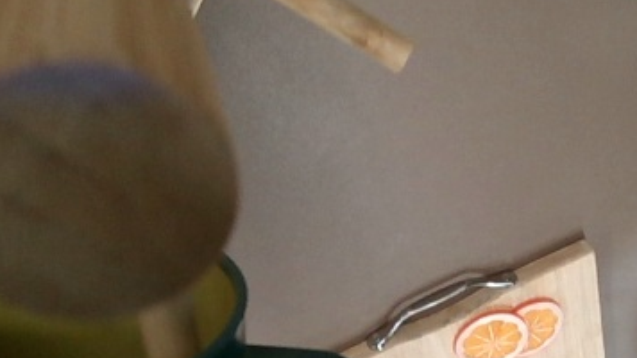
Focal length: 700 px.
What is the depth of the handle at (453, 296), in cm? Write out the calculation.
Actual size ≈ 11.4 cm
Edges: (367, 340), (506, 270)
Size in the image = √((506 - 367)² + (340 - 270)²) = 156 px
Depth = focal length × actual size / size in the image = 700 × 11.4 / 156 = 51.2 cm
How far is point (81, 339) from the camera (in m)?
0.16
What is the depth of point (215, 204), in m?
0.10
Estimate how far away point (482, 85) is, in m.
0.41
